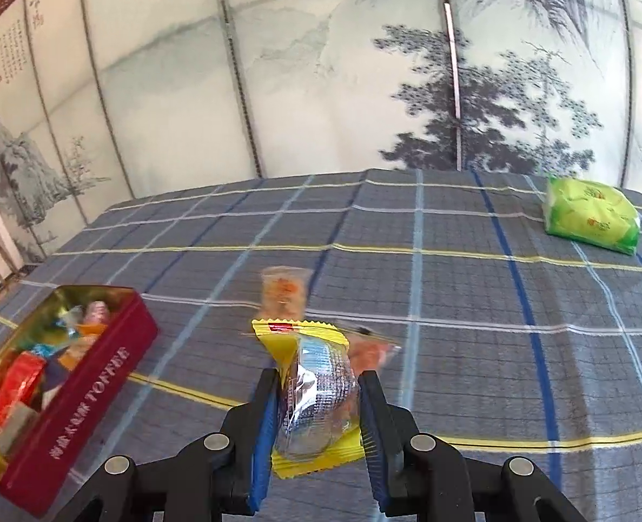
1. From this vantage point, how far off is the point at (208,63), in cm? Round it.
70 centimetres
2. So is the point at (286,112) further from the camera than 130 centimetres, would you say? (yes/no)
no
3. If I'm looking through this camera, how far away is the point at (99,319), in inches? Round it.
11 inches
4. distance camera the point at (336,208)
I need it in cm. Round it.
48 centimetres
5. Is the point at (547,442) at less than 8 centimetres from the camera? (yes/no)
no
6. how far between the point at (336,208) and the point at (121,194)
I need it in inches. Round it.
36 inches
